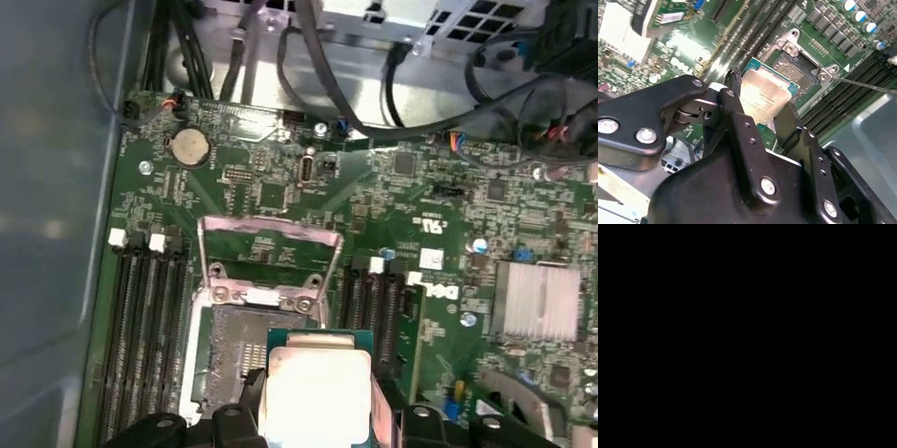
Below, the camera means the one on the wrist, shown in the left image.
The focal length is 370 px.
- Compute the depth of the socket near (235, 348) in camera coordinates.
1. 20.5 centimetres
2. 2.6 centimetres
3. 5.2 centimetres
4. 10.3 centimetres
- 1
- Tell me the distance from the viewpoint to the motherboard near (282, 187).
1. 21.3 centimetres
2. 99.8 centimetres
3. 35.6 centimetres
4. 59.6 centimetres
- 1
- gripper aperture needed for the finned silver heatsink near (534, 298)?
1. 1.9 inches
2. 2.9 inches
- 1
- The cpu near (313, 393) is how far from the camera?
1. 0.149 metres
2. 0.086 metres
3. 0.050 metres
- 1
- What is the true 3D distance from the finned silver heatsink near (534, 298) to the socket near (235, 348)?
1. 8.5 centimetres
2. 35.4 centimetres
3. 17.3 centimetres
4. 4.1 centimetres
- 3
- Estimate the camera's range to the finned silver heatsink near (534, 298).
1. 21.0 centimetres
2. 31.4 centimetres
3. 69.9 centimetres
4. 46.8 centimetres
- 1
